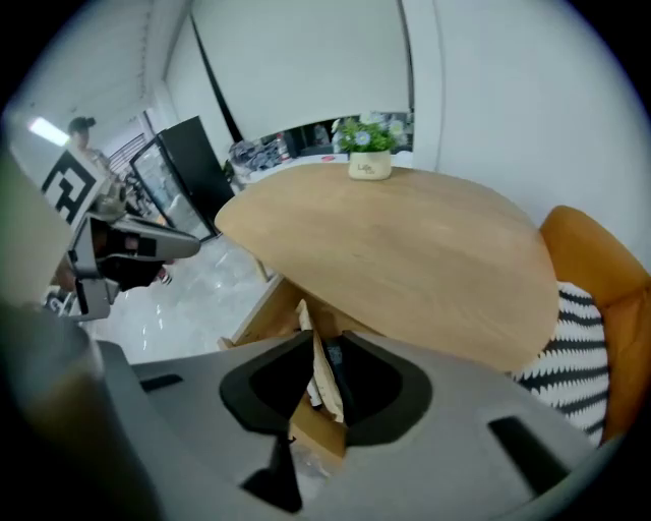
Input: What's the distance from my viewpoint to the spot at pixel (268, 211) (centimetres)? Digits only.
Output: 40.0
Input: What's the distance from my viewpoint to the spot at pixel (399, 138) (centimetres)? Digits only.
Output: 30.0
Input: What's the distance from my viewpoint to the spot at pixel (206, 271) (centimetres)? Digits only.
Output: 102.0
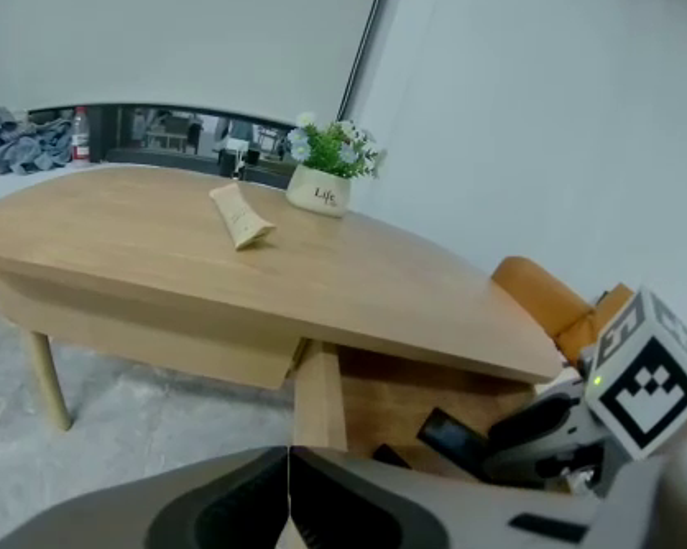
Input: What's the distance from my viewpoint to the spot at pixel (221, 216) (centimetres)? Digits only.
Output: 30.2
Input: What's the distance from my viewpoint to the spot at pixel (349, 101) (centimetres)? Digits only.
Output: 74.2
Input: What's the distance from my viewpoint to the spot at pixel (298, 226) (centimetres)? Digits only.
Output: 37.0
